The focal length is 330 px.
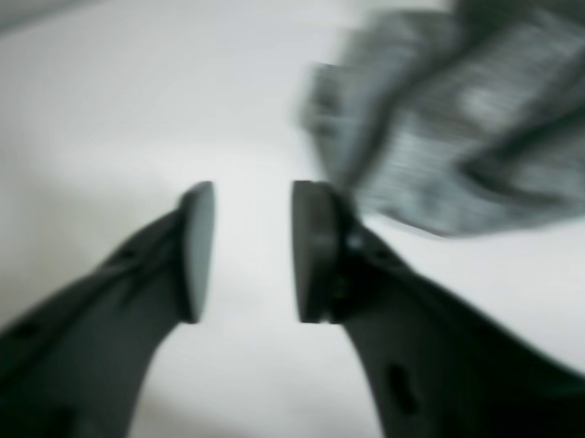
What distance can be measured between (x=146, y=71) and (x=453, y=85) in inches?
10.35

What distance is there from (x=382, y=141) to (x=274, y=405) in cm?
20.5

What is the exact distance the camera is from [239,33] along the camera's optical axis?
0.301 m

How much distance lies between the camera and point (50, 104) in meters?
0.289

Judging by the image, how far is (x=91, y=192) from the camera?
10.21 inches

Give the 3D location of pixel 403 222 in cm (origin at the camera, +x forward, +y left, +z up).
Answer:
(24.9, -8.0, -0.3)

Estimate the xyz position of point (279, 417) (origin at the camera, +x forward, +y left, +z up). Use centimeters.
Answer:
(21.2, 0.9, -12.9)

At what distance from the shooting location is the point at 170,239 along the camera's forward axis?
0.088 metres

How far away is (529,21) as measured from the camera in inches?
10.96

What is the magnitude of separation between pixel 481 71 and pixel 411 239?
14.7 centimetres

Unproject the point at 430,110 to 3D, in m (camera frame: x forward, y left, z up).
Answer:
(0.269, -0.106, 0.085)

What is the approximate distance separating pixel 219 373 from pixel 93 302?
176 millimetres

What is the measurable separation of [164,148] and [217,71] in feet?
0.278

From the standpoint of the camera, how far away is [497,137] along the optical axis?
26.4cm

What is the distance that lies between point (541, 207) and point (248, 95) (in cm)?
23.7

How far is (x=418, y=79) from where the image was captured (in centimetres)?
27.9

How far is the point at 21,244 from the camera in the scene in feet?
0.813

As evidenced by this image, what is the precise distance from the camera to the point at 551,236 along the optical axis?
9.76 inches

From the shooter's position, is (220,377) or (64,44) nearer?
(220,377)

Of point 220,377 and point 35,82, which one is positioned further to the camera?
point 35,82
